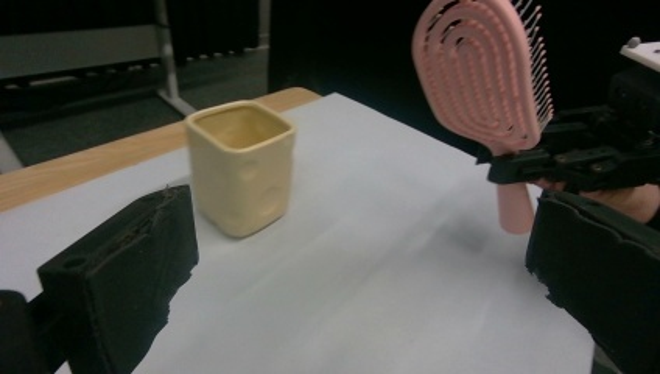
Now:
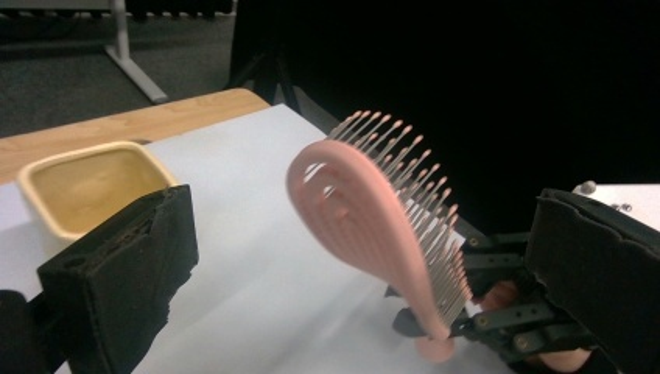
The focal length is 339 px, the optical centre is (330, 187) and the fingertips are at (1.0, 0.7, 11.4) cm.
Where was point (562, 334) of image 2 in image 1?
[629, 157]
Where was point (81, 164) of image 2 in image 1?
[218, 118]
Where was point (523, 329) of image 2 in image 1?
[596, 160]
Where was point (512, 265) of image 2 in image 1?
[578, 129]
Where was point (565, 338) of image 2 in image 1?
[632, 162]
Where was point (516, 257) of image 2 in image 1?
[580, 124]
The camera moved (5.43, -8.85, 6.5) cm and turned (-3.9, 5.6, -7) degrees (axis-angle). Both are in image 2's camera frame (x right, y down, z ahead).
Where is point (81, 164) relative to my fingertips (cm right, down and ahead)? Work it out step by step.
Same point in image 1: (218, 118)
Lens distortion: small
With the camera's turn undone = (218, 118) rotated by (3.9, -5.6, 7) degrees = (189, 74)
Shift in x = 189 - 81 = 108 px
Pixels from centre = 189 - 330 = -141 px
Depth = (focal length × move right - pixels from centre × move ahead) / shift = (339 × 5.43 - (-141) × 6.5) / 108 = (1840.77 - (-916.5)) / 108 = 2757.27 / 108 = 25.5 cm
Right of the camera ≈ -18.9 cm
Down from the camera ≈ -1.8 cm
From the fingertips = (right, down, depth) - fingertips = (-18.9, -1.8, 25.5) - (1.0, 0.7, 11.4) = (-19.9, -2.5, 14.1) cm
Is that point where the fingertips would close? no
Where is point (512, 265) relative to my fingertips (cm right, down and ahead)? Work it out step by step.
Same point in image 1: (578, 129)
Lens distortion: small
With the camera's turn undone = (578, 129) rotated by (3.9, -5.6, 7) degrees = (539, 137)
Shift in y = 137 - 265 = -128 px
Pixels from centre = 137 - 187 = -50 px
Depth = (focal length × move down - pixels from centre × move ahead) / shift = (339 × (-8.85) - (-50) × 6.5) / (-128) = (-3000.15 - (-325)) / (-128) = -2675.15 / (-128) = 20.9 cm
Right of the camera ≈ 11.4 cm
Down from the camera ≈ 4.9 cm
From the fingertips = (right, down, depth) - fingertips = (11.4, 4.9, 20.9) - (1.0, 0.7, 11.4) = (10.4, 4.2, 9.5) cm
Is that point where the fingertips would close? no
